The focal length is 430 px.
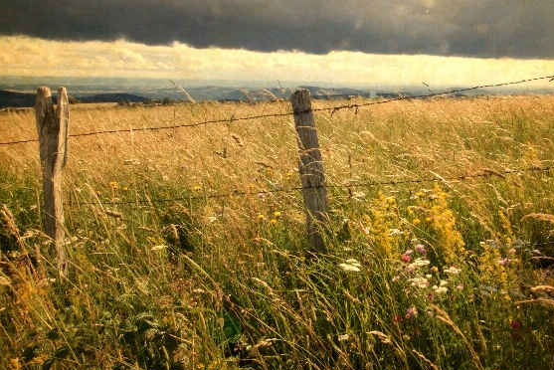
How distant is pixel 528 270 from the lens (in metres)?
2.41

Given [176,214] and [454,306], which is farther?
[176,214]

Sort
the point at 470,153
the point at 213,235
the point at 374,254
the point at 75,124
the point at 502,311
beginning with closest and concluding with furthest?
the point at 502,311 → the point at 374,254 → the point at 213,235 → the point at 470,153 → the point at 75,124

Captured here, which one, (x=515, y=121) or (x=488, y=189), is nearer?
(x=488, y=189)

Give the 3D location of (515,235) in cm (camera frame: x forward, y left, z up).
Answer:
(321, -187, -40)

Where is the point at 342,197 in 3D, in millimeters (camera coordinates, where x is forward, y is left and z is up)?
(3953, -620, -107)

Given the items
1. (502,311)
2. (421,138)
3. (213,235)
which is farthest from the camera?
(421,138)

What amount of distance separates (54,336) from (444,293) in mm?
2222

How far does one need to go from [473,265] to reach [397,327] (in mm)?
889

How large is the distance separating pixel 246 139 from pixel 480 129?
4.54 metres

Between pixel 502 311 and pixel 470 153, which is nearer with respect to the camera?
pixel 502 311

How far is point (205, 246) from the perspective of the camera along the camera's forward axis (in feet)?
12.6

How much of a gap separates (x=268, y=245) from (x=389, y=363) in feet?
4.29

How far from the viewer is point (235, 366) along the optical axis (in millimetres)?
2359

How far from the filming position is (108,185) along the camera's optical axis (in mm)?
5587

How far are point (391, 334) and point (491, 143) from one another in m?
5.46

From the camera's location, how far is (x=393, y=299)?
2382mm

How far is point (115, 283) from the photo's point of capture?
3.28 m

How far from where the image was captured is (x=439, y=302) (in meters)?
2.31

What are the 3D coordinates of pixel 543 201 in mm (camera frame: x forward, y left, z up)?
(3344, -2216, -141)

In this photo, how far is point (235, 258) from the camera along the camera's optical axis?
3.35 metres

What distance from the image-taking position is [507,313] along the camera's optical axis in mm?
2160

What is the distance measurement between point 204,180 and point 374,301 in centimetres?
285
